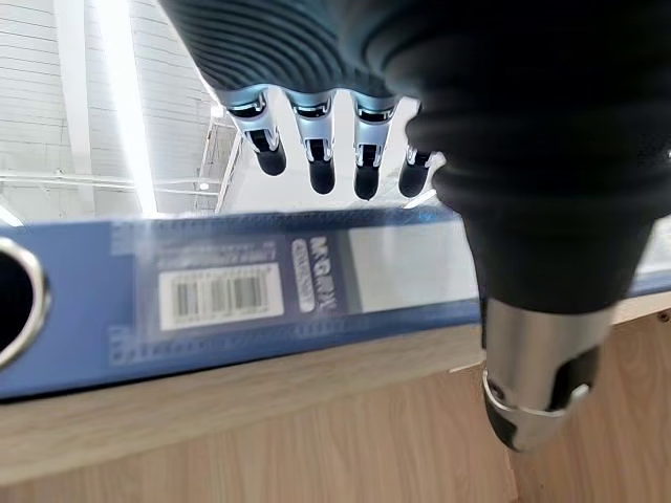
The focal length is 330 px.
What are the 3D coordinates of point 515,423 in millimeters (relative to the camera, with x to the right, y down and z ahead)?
(41, 37, 78)

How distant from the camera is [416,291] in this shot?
3.31 inches

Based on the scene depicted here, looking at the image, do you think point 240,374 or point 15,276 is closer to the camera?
point 15,276

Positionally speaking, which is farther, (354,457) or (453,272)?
(354,457)

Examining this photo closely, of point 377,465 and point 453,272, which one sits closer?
point 453,272

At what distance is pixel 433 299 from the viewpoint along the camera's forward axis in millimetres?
85

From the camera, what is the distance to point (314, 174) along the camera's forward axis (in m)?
0.181

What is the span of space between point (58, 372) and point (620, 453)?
0.656 m

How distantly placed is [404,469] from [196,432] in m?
0.546

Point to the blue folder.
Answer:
(316,305)

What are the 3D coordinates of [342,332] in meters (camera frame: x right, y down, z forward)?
(0.000, 0.015, 0.076)

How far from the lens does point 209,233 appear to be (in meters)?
0.074

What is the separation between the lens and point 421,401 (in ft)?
1.868

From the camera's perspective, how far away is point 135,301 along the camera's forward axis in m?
0.067

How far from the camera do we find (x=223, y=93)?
0.306 ft

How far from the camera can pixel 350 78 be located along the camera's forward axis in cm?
8.7

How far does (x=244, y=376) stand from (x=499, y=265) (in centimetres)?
7.3
